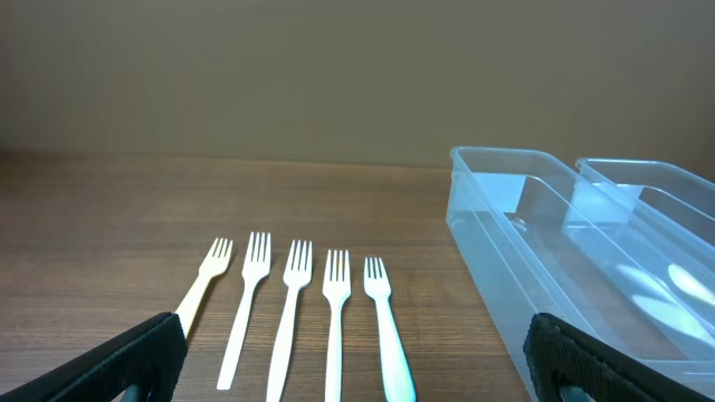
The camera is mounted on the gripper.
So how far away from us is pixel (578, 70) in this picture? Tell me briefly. Looking through the camera, pixel (578, 70) is about 22.4 inches away.
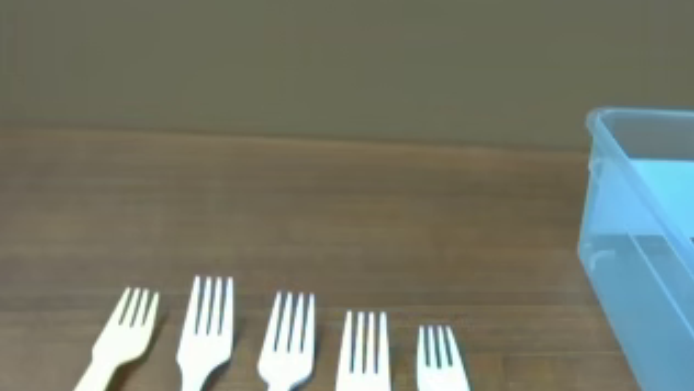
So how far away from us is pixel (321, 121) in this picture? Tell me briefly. Looking through the camera, pixel (321, 121) is about 24.9 inches away.
